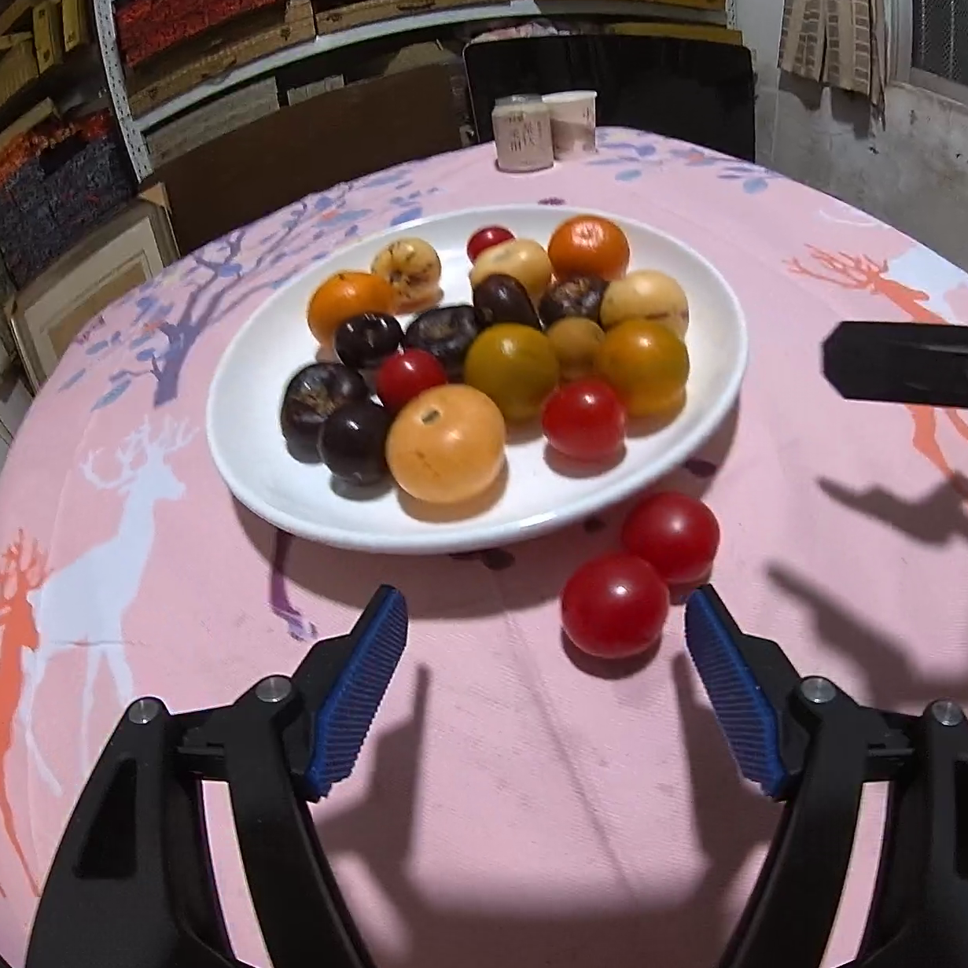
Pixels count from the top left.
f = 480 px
Question: Find the true width of the cherry tomato at pixel 615,605. [millimeters] Roughly is fine.
Answer: 30 millimeters

Question: Work out how far the cherry tomato at pixel 615,605 is from the camera's viewpoint. [millimeters] Roughly is fine.
Answer: 125 millimeters

Question: At what distance from the camera does the white plate at pixel 274,473 appear in millimeters? Roughly is fine.
Answer: 174 millimeters

Question: Okay, the paper cup at pixel 572,111 versus the pink cloth at pixel 532,814: which one's closer to the camera?
Answer: The pink cloth

